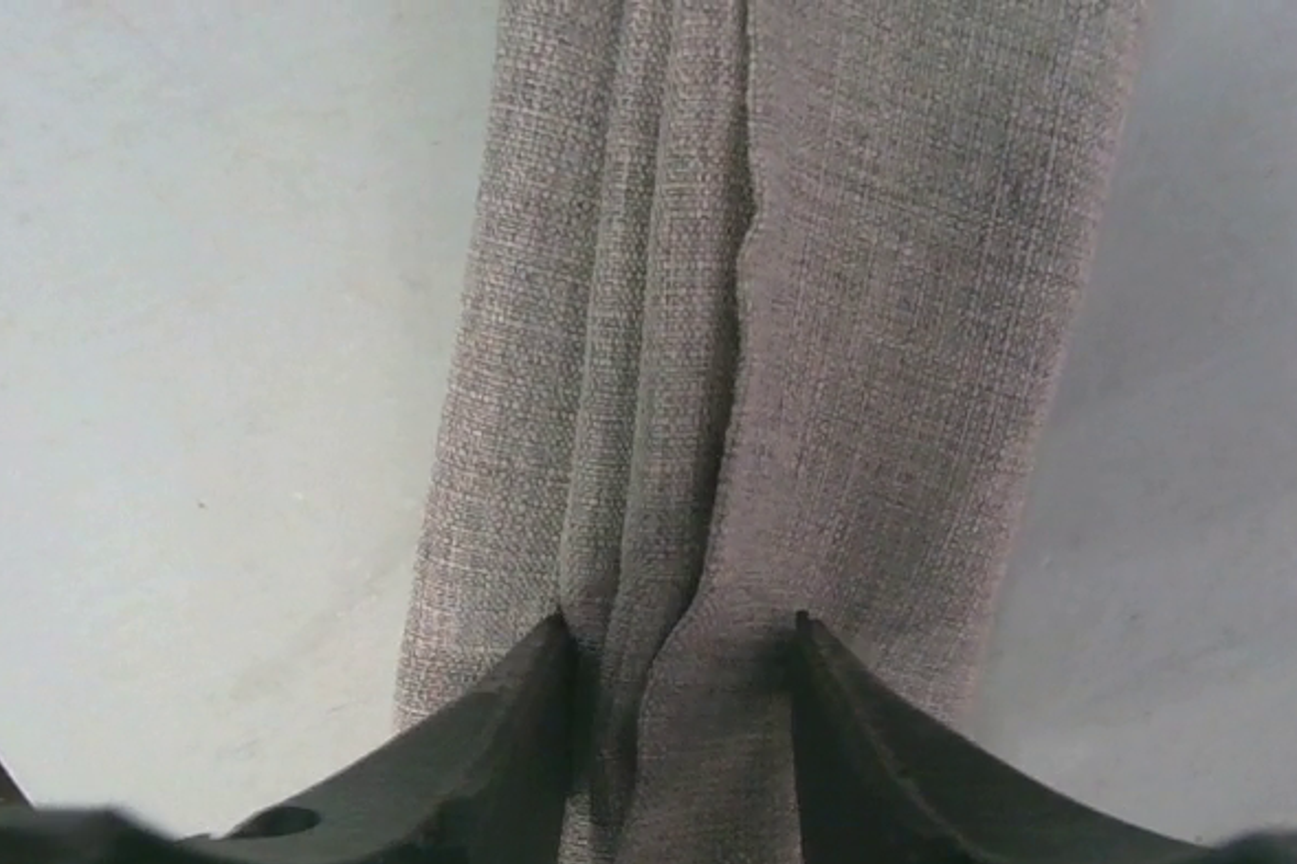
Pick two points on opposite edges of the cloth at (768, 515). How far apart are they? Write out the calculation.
Actual span ≈ 9.0 cm
Endpoints: (436, 464), (1003, 552)
Apparent span = √((1003 - 436)² + (552 - 464)²) = 574 px
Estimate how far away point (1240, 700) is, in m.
0.18
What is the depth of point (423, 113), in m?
0.13
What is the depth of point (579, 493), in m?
0.14
